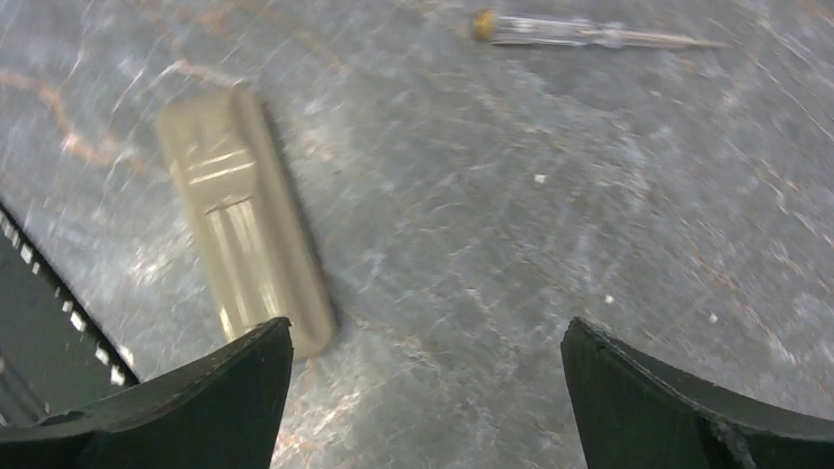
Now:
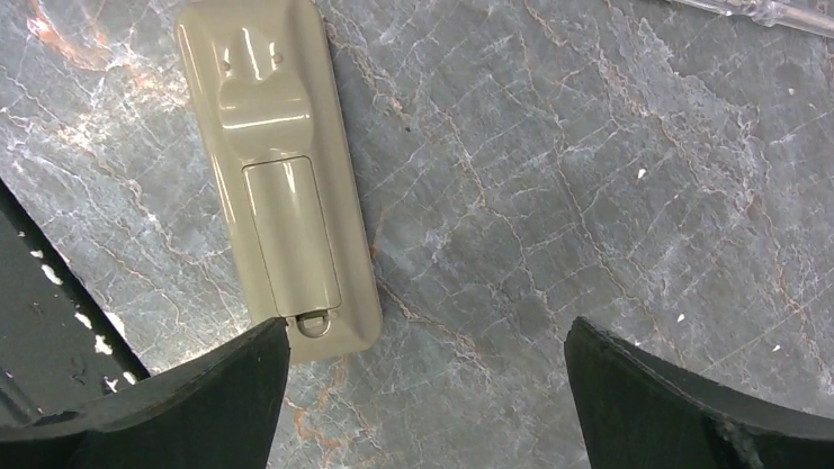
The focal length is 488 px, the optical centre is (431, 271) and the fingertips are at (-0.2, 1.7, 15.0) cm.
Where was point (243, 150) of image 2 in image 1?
[204, 198]
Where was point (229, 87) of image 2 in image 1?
[192, 156]
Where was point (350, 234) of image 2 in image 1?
[294, 255]
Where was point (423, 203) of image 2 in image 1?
[359, 228]
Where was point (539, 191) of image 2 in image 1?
[454, 205]
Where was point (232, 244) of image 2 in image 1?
[208, 280]
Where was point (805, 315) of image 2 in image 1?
[733, 283]
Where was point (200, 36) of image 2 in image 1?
[171, 127]
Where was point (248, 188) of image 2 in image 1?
[211, 228]
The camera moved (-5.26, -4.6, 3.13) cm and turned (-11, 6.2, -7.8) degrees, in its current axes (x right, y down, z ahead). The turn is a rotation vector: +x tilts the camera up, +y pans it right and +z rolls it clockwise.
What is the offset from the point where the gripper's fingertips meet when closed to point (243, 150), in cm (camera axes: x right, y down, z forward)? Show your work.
Same point in image 1: (204, 198)
Lens distortion: small
With the camera's turn undone = (204, 198) rotated by (11, -6.2, 7.8) degrees = (141, 52)
Disparity in x = 141 - 243 = -102 px
Pixels from centre = 141 - 431 = -290 px
Depth = (focal length × move right - pixels from centre × move ahead) / disparity = (488 × (-5.26) - (-290) × 3.13) / (-102) = (-2566.88 - (-907.7)) / (-102) = -1659.18 / (-102) = 16.3 cm
Right of the camera = (x - centre x) × depth / focal length = (243 - 431) × 16.3 / 488 = -6.3 cm
Down from the camera = (y - centre y) × depth / focal length = (150 - 271) × 16.3 / 488 = -4.0 cm
Offset = (right, down, depth) - fingertips = (-6.3, -4.0, 16.3) - (-0.2, 1.7, 15.0) = (-6.1, -5.7, 1.3) cm
Between the fingers? no
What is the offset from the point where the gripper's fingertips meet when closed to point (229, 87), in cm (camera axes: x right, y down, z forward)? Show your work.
Same point in image 1: (192, 156)
Lens distortion: small
With the camera's turn undone = (192, 156) rotated by (11, -6.2, 7.8) degrees = (128, -1)
Disparity in x = 128 - 229 = -101 px
Pixels from centre = 128 - 431 = -303 px
Depth = (focal length × move right - pixels from centre × move ahead) / disparity = (488 × (-5.26) - (-303) × 3.13) / (-101) = (-2566.88 - (-948.39)) / (-101) = -1618.49 / (-101) = 16.0 cm
Right of the camera = (x - centre x) × depth / focal length = (229 - 431) × 16.0 / 488 = -6.6 cm
Down from the camera = (y - centre y) × depth / focal length = (87 - 271) × 16.0 / 488 = -6.0 cm
Offset = (right, down, depth) - fingertips = (-6.6, -6.0, 16.0) - (-0.2, 1.7, 15.0) = (-6.4, -7.7, 1.0) cm
Between the fingers? no
